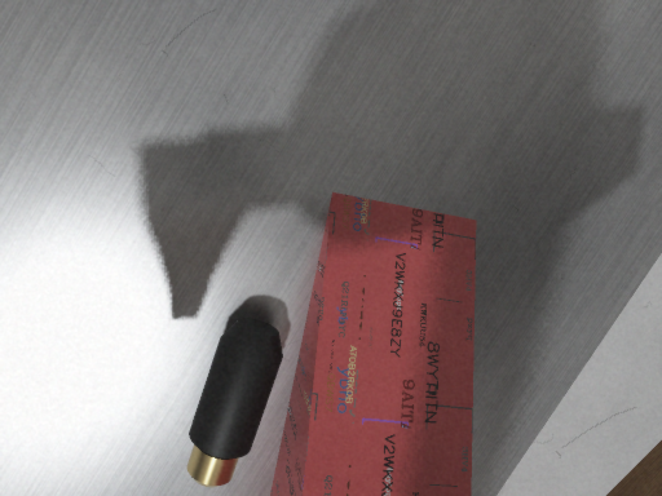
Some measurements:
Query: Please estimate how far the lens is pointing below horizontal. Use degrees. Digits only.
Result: 73
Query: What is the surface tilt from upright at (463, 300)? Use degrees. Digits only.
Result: 65
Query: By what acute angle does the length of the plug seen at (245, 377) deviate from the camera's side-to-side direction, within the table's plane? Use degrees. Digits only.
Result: 70
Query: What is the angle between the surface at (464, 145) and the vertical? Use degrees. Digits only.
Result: 90
